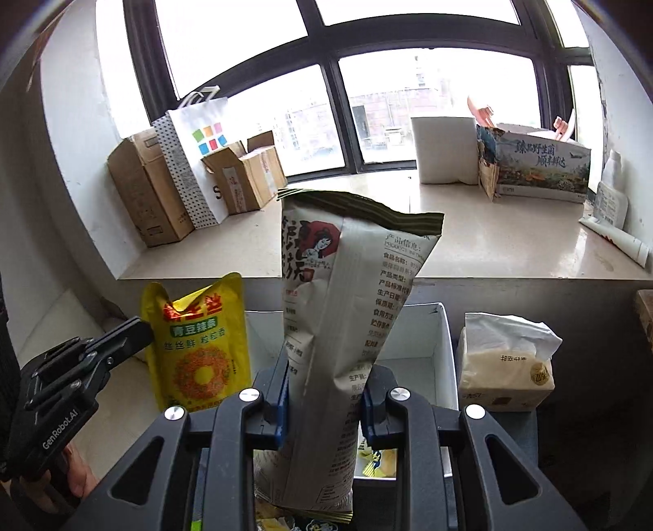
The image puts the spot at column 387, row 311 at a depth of 3 inches.
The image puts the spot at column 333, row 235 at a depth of 3 inches.
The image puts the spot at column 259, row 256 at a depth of 19 inches.
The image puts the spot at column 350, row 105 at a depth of 26 inches.
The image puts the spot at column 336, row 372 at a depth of 3 inches.
